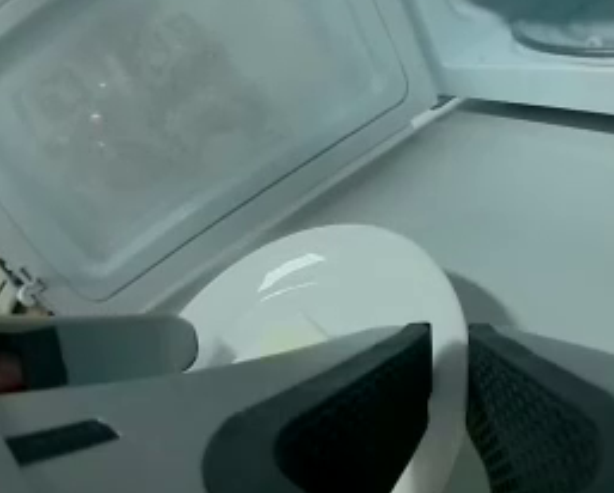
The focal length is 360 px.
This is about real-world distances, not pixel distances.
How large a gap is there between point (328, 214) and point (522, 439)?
0.699 ft

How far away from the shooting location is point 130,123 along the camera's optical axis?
23.9 centimetres

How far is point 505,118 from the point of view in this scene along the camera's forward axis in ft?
0.764

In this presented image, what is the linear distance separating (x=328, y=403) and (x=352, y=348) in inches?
1.07

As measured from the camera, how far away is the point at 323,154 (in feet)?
0.893

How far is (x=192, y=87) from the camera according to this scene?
238mm

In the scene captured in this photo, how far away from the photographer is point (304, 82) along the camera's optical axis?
25.2 centimetres

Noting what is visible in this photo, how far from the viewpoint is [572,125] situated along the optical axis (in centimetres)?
18.4

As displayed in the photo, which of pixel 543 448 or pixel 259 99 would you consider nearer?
pixel 543 448

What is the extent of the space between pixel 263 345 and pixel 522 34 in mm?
265

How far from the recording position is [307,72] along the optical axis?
0.815 feet

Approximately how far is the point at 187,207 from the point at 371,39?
0.181 meters

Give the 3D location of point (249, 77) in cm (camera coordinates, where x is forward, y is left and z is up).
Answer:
(24.2, 4.5, 11.2)

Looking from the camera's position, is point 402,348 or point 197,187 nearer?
point 402,348

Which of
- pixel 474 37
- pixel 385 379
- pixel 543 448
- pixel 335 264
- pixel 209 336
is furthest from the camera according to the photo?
pixel 474 37

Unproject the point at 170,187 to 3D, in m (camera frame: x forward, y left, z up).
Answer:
(0.265, 0.096, 0.037)

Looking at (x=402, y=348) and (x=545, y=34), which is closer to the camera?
(x=402, y=348)

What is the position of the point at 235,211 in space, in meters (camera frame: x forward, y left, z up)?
(0.277, 0.052, 0.024)

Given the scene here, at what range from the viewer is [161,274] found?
285mm

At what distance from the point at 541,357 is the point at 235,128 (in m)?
0.235

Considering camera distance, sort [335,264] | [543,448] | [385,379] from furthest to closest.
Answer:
[335,264]
[385,379]
[543,448]

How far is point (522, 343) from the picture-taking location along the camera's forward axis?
91 millimetres
